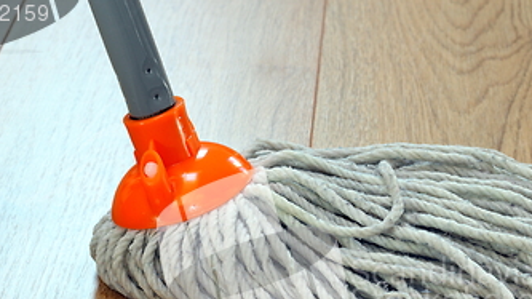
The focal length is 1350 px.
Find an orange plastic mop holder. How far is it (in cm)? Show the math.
Position in the image: (174, 173)
Edges: (114, 197), (234, 151)
Size in pixels = √((234 − 114)² + (197 − 151)²) = 129 px
True size ≈ 8.1 cm
Distance = focal length × true size / size in pixels = 1350 × 8.1 / 129 = 84.8 cm
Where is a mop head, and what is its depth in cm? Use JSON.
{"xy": [408, 272], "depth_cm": 81.0}
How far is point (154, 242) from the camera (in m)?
0.846
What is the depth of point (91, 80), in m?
1.102
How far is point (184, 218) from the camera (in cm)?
84.6
